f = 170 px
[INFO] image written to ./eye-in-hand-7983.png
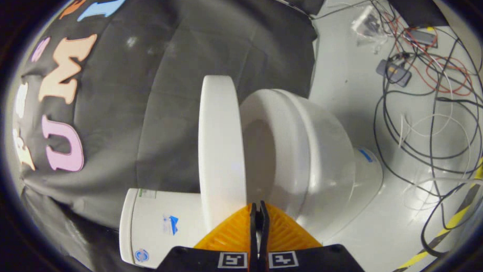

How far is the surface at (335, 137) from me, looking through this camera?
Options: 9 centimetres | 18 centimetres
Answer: 18 centimetres
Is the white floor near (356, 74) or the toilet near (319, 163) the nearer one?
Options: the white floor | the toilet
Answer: the toilet
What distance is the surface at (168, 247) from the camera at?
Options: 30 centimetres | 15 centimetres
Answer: 30 centimetres
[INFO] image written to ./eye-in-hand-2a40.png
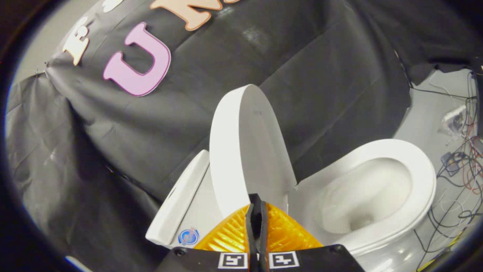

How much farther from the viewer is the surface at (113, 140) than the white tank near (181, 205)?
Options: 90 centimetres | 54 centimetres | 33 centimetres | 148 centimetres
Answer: 33 centimetres
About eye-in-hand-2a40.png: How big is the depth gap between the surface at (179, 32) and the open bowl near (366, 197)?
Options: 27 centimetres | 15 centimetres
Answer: 15 centimetres
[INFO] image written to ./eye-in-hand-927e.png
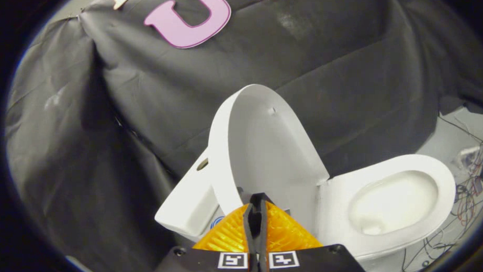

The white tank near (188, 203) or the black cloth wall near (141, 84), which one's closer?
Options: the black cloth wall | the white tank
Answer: the white tank
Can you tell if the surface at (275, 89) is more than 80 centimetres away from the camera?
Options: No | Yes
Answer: No
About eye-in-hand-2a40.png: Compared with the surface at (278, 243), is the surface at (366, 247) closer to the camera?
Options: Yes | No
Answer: No
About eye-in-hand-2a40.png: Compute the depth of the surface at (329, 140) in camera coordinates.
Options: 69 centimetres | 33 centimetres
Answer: 69 centimetres
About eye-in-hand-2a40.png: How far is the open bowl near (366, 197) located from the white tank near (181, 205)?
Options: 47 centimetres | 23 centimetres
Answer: 47 centimetres
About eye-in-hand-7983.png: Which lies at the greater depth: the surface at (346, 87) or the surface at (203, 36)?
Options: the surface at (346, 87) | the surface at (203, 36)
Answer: the surface at (203, 36)
